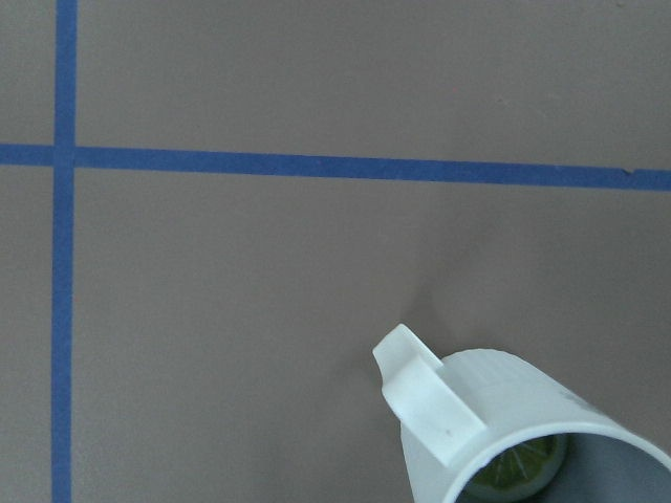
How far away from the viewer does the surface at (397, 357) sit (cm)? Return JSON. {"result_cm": 18.6}
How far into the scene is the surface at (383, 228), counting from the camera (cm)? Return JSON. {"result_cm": 23.3}
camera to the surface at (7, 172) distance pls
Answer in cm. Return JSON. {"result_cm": 23.2}
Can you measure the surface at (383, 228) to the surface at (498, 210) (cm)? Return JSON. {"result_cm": 5.5}
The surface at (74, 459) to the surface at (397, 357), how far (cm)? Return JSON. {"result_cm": 17.4}
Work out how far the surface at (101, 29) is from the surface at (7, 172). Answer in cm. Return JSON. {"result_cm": 8.1}
